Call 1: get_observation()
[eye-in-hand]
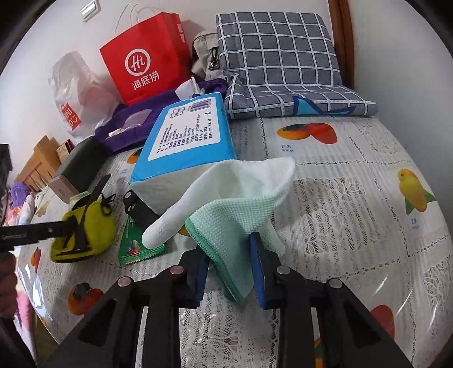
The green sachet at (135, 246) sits 14.0 cm from the camera.
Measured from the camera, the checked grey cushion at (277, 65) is 28.9 cm away.
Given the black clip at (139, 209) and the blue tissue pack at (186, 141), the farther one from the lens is the black clip.
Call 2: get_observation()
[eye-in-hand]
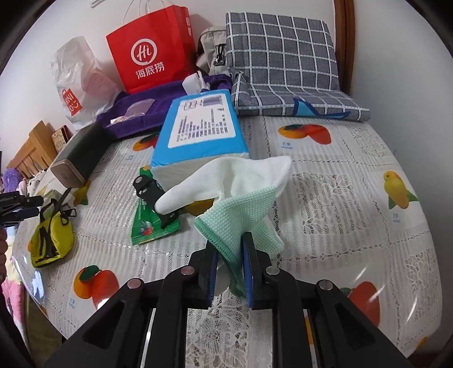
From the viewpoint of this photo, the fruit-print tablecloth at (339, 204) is 15.7 cm away.
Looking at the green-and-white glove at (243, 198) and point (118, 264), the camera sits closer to the green-and-white glove at (243, 198).
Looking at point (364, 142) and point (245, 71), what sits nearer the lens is point (364, 142).
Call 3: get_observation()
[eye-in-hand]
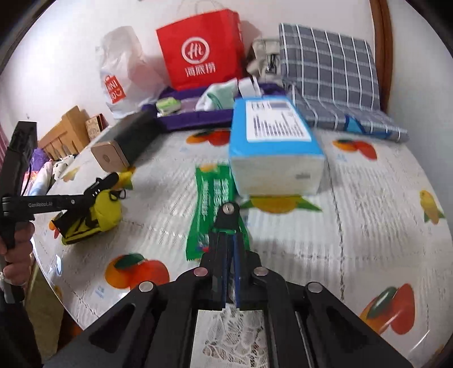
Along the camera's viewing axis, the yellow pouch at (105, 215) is 16.6 cm out.
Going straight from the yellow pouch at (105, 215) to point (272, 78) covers 47.0 cm.
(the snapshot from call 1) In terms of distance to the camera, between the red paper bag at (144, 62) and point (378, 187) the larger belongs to the red paper bag at (144, 62).
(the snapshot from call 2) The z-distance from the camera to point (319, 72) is 29.8 cm.
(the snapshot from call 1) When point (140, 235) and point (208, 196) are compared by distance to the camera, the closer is point (208, 196).
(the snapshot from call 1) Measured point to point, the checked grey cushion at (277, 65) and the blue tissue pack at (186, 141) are 30.6 cm apart.
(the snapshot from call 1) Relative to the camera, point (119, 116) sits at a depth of 40.9 cm.
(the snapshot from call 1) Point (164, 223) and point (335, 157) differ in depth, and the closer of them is point (164, 223).
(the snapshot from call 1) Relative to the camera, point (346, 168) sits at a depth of 15.9 cm.
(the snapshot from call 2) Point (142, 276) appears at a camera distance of 13.6 cm.
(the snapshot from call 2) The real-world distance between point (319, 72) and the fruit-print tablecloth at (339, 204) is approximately 34.1 cm.
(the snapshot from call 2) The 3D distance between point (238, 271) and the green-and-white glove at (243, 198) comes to 4.6 cm.
